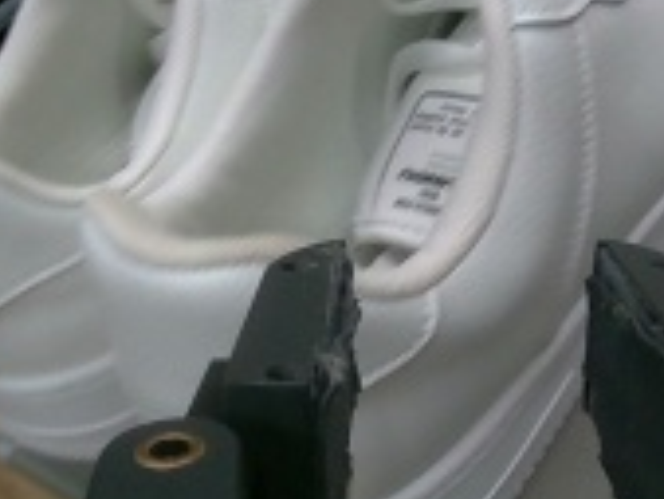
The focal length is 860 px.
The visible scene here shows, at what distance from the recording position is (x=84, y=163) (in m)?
0.273

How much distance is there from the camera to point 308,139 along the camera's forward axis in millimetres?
209

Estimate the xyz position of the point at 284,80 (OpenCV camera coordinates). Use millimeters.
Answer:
(-10, -39, 201)

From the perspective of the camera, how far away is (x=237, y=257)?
169 mm

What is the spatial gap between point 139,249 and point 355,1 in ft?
0.264

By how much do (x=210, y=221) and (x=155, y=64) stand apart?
11.6 centimetres

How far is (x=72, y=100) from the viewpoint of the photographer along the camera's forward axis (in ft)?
0.878

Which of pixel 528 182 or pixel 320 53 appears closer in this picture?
pixel 528 182

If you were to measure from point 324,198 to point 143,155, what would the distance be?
0.146 feet

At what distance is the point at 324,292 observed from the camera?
9.0 cm

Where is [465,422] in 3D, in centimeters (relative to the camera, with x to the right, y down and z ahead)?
(3.0, 3.9, 19.0)

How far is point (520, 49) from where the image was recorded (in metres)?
0.178

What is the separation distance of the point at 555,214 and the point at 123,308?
0.306 ft

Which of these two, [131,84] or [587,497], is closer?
[587,497]

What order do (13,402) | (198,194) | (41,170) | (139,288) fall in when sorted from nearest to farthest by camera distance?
(139,288) → (198,194) → (13,402) → (41,170)

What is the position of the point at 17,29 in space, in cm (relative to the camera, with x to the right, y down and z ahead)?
(-8.8, -6.2, 24.9)

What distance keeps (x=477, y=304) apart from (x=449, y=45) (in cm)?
7.6

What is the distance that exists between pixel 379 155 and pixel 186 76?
5.1 centimetres

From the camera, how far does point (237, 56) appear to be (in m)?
0.219

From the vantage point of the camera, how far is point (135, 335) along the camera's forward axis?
183mm

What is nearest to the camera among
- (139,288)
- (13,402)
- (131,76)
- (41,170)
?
(139,288)

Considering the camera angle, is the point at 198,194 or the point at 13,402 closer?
the point at 198,194

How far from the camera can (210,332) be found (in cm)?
17.3
